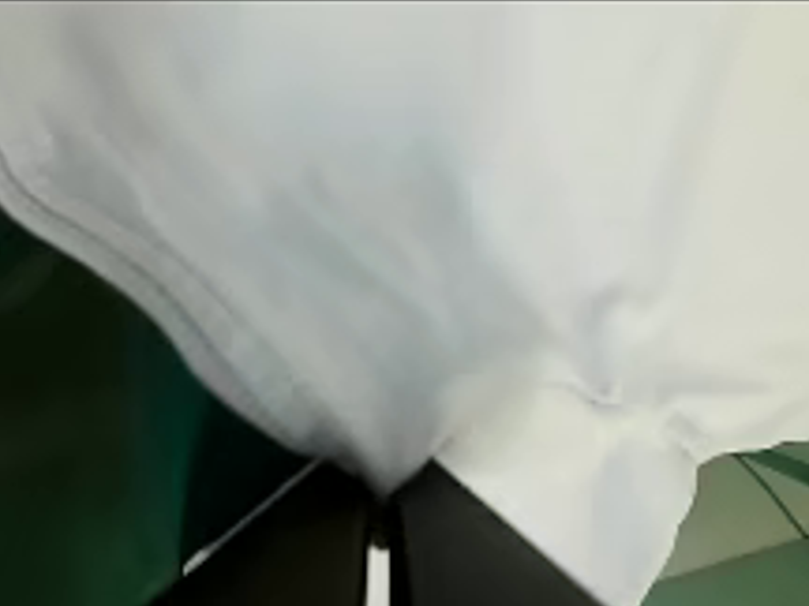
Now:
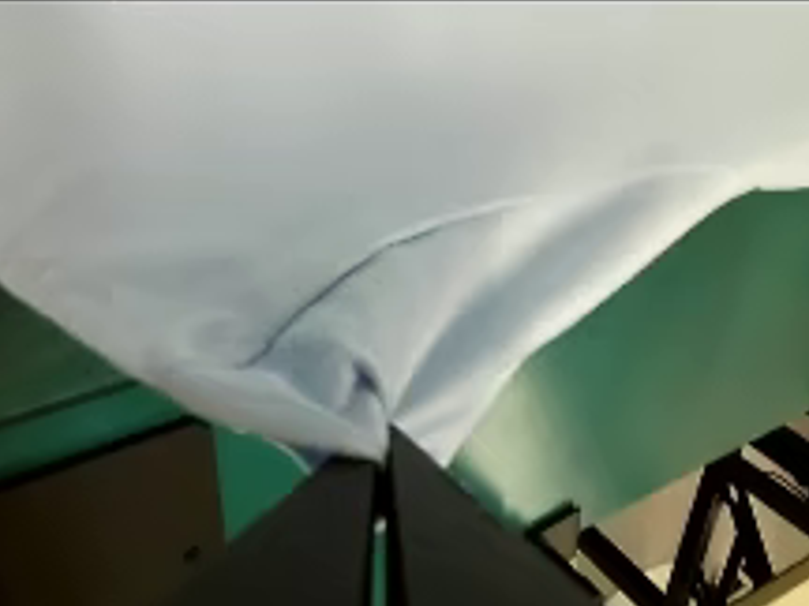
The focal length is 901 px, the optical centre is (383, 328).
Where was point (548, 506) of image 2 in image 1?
out of view
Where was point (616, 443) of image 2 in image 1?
out of view
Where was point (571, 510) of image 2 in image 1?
out of view
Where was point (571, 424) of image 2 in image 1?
out of view
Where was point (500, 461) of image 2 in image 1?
out of view
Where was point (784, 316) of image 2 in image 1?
out of view
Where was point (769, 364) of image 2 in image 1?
out of view
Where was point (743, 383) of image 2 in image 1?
out of view
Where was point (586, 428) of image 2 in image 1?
out of view
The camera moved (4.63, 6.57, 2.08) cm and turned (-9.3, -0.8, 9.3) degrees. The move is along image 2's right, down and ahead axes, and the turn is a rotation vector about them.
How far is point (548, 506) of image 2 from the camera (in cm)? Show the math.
Match in image 1: out of view, so can't triangulate
Depth ≈ 45.6 cm
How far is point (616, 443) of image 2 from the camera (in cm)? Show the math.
Match in image 1: out of view, so can't triangulate
Depth ≈ 46.5 cm
